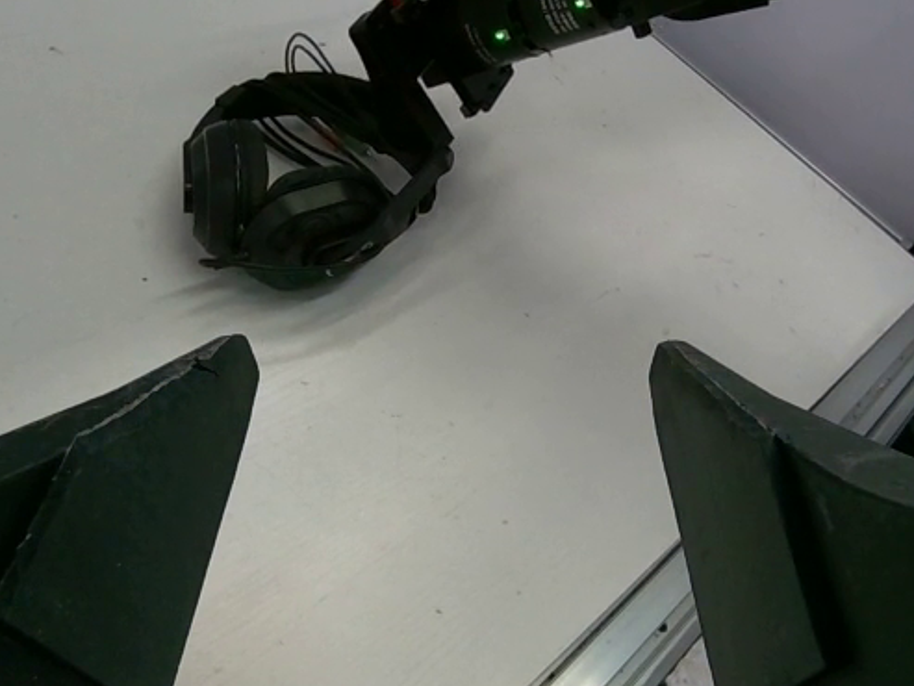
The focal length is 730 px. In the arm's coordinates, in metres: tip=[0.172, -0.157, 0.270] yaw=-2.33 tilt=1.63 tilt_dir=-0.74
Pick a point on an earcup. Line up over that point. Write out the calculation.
Earcup: at (223, 154)
Where the gripper would land: (288, 673)
Error right in the image ~ -0.092 m
Error up in the image ~ 0.242 m
Image right, in the arm's axes = (cos(yaw), sin(yaw)) = (cos(-2.33), sin(-2.33)) = (-0.688, -0.725)
Image up, in the arm's axes = (-sin(yaw), cos(yaw)) = (0.725, -0.688)
Move = error right * image right + error up * image up = -0.092 * (-0.688, -0.725) + 0.242 * (0.725, -0.688) = (0.239, -0.100) m
New position = tip + move = (0.172, -0.157) + (0.239, -0.100) = (0.411, -0.257) m
Length of the move = sqrt(0.239**2 + (-0.100)**2) = 0.259 m
Lined up to begin with (within 0.02 m)? 0.259 >= 0.02, so no
